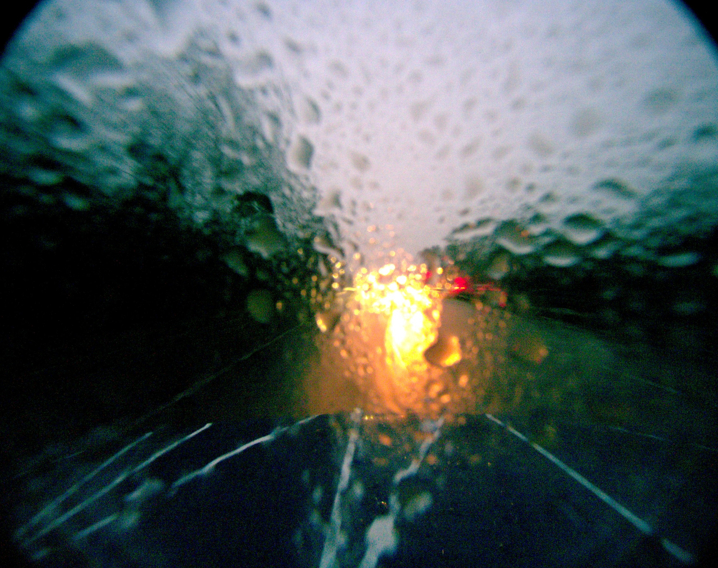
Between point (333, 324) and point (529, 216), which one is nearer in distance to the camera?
point (333, 324)

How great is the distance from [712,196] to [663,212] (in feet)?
11.6

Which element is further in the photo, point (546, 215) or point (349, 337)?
point (546, 215)

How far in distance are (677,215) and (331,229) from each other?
42675 millimetres

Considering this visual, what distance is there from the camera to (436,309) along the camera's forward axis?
15.8 metres

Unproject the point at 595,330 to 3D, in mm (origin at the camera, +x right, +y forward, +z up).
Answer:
(8476, 9106, -1580)

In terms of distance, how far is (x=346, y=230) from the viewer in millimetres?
46036

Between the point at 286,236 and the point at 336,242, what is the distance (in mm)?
19993

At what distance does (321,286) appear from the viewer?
52486 mm

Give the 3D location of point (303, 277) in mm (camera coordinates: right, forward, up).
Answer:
(-10036, 44128, 1597)

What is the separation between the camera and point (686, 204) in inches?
925

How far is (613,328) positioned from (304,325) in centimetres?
1201

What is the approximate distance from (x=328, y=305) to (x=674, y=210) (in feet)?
111

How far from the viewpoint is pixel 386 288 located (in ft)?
11.0

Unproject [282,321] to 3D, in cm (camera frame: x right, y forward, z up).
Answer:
(-318, 1032, -143)

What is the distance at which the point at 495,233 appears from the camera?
60.6m

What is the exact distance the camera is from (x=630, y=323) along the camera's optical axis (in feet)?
31.1

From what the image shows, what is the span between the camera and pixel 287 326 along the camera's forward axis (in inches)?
408

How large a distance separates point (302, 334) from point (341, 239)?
37915mm

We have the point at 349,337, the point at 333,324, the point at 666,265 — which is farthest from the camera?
the point at 666,265

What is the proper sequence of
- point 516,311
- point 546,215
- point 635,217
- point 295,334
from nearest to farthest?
point 295,334, point 516,311, point 635,217, point 546,215

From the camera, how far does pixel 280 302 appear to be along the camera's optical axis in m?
27.0
